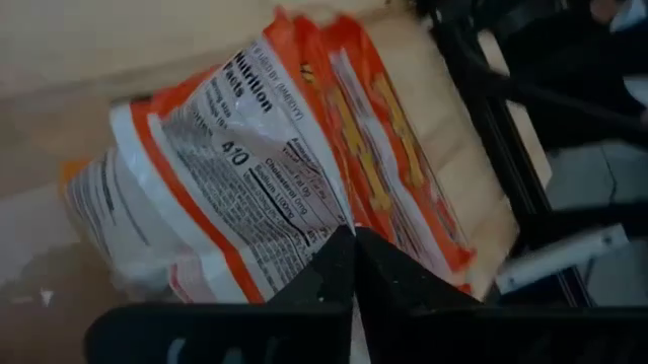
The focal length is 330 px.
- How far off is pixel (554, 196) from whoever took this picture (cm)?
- About 50 cm.
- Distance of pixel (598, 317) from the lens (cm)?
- About 3 cm.
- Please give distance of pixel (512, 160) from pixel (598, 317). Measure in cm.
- About 48 cm.
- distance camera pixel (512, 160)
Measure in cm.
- About 45 cm.
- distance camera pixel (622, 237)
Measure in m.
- About 0.37 m.
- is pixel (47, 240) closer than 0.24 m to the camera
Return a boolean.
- True
